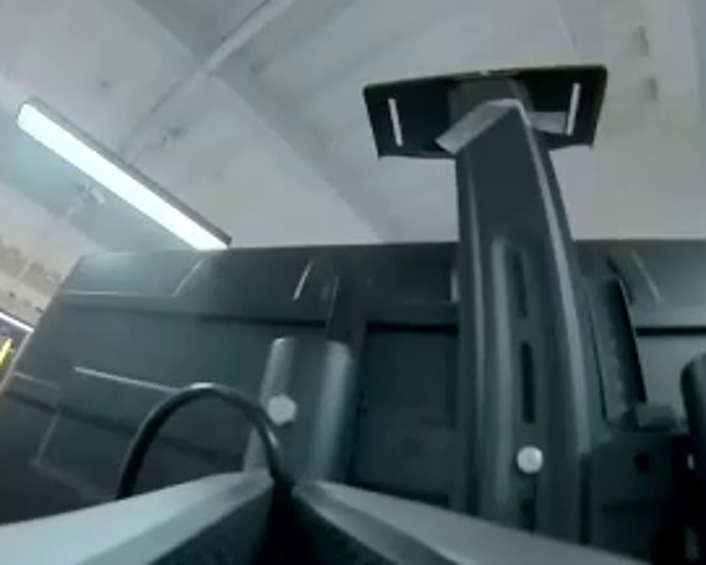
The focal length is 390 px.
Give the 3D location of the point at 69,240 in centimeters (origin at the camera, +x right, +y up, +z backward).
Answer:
(-243.4, 35.6, -283.4)

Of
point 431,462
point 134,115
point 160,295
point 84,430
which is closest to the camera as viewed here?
point 431,462

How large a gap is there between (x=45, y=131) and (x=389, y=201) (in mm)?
1740

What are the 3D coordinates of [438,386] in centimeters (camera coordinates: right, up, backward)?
(7.0, -8.3, -31.4)

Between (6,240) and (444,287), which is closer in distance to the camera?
(444,287)

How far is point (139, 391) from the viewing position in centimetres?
25.2

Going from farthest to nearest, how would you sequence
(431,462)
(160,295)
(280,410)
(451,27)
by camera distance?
(451,27) > (160,295) > (431,462) > (280,410)

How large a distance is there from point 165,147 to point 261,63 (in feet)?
2.57

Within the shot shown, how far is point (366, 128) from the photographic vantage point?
1.78m

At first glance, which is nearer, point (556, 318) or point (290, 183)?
point (556, 318)

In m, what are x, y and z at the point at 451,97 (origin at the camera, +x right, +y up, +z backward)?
(0.104, 0.184, -0.376)

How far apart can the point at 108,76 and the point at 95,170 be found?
1.707 feet

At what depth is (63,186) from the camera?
2.09m

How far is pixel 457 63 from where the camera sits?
1465 mm

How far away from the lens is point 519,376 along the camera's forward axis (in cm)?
21.0

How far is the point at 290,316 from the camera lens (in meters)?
0.38

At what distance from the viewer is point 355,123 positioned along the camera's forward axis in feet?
5.78

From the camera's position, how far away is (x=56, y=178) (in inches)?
80.16

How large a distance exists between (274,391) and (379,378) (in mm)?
161

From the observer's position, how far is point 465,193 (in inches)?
11.62

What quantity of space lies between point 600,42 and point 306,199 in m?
1.57

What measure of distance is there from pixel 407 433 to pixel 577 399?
92mm

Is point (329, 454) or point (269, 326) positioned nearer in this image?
point (329, 454)
